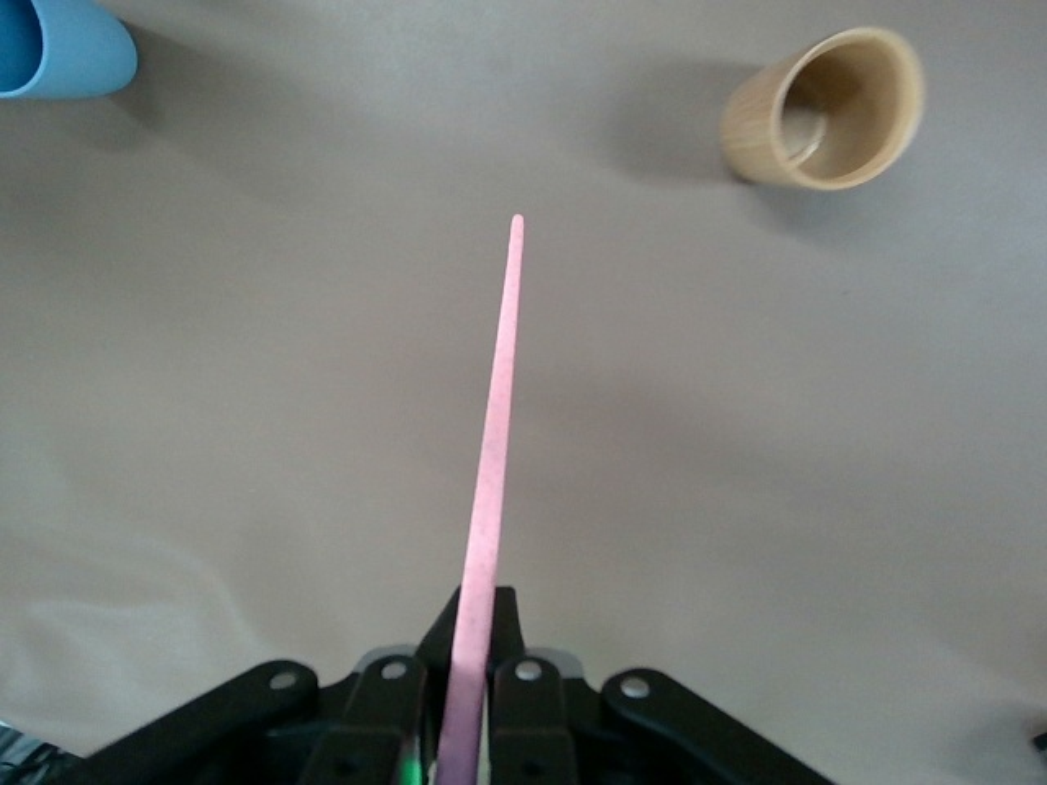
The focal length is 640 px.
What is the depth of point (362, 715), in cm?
10.3
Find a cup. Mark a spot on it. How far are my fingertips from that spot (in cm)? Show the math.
Where the fingertips would meet: pixel (485, 625), depth ~ 16.4 cm
Cup: pixel (830, 115), depth ~ 44.7 cm
Ahead = object depth - fingertip depth = 44.7 - 16.4 = 28.3 cm
Right of the fingertips ~ 22.6 cm
Down from the fingertips ~ -25.9 cm
Distance = sqrt(ahead**2 + right**2 + down**2) = sqrt(28.3**2 + 22.6**2 + (-25.9)**2) = 44.5 cm
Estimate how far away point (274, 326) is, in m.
0.536
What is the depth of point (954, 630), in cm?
60.9
